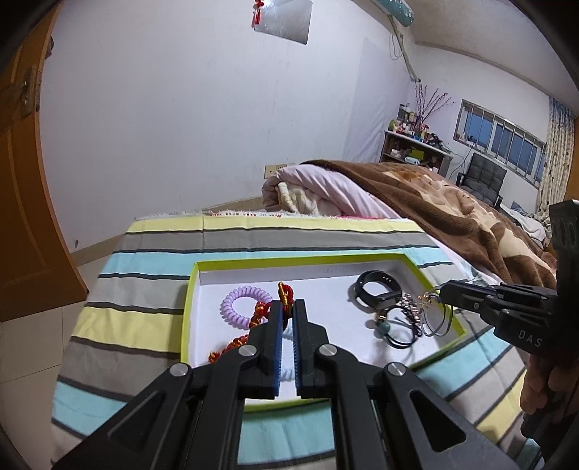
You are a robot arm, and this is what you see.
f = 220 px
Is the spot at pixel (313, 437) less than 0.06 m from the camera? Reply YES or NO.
NO
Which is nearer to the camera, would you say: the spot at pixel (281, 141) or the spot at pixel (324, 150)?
The spot at pixel (281, 141).
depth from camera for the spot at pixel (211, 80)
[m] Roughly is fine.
Maybe 0.9 m.
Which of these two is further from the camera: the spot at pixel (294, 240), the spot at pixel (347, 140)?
The spot at pixel (347, 140).
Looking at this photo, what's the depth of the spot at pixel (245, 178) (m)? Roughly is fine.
I'd say 1.3 m.
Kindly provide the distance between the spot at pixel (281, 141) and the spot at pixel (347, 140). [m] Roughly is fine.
Approximately 0.7 m.
